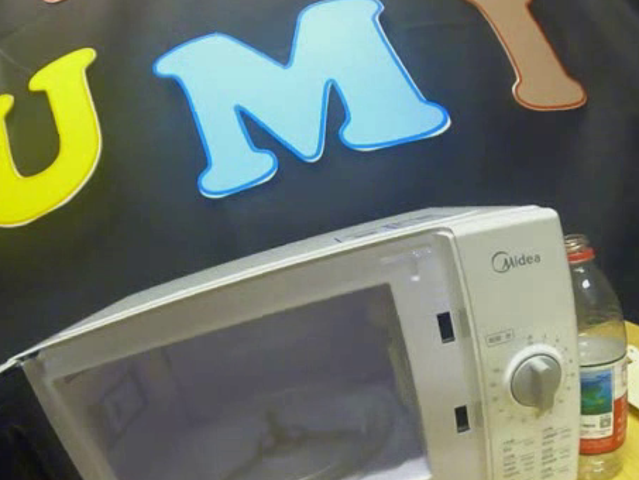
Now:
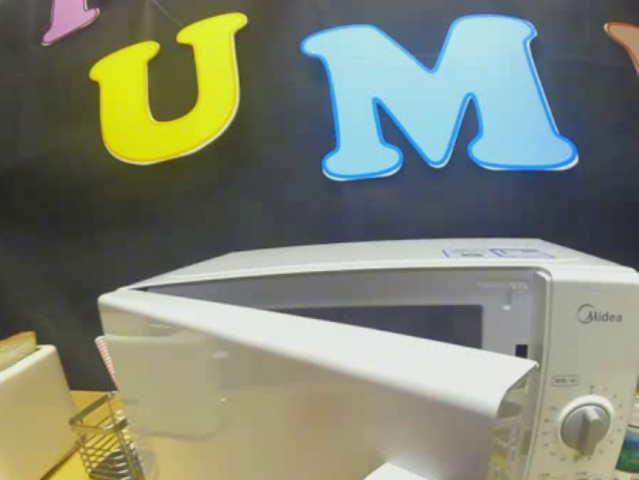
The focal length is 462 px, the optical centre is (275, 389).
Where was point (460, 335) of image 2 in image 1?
[375, 320]
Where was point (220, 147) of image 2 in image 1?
[93, 190]
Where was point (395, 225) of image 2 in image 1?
[284, 229]
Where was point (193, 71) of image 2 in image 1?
[51, 117]
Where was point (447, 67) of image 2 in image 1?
[302, 58]
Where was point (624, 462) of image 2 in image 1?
[588, 405]
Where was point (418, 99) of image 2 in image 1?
[279, 97]
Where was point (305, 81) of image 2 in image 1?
[164, 104]
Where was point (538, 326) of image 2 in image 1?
[454, 289]
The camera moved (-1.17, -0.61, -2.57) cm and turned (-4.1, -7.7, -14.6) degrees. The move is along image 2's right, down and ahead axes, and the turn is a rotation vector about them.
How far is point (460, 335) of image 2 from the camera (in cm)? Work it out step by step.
In image 1: (375, 320)
Lens distortion: too large to triangulate
Depth ≈ 28.8 cm
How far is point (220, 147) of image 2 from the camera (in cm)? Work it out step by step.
In image 1: (93, 190)
Lens distortion: too large to triangulate
Depth ≈ 61.3 cm
